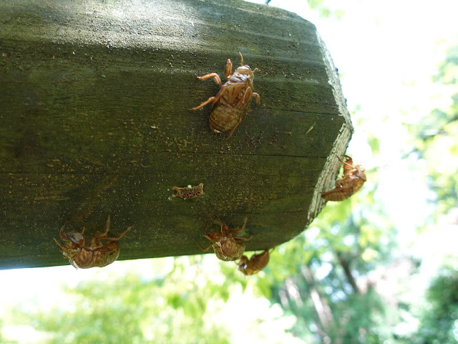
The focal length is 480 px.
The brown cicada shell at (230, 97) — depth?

I'd estimate 19.9 cm.

